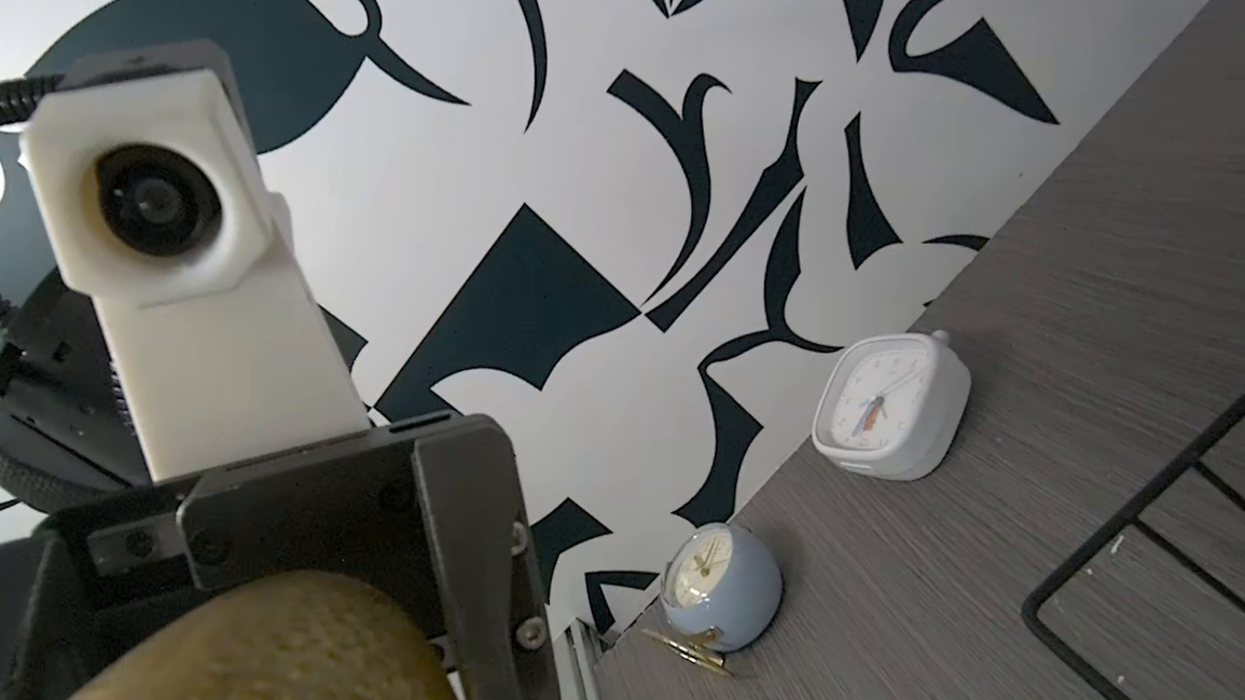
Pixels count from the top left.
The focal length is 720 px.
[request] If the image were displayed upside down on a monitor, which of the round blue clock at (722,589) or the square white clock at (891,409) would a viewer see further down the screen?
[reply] the square white clock
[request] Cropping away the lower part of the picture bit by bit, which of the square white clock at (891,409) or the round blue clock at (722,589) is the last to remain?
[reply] the square white clock
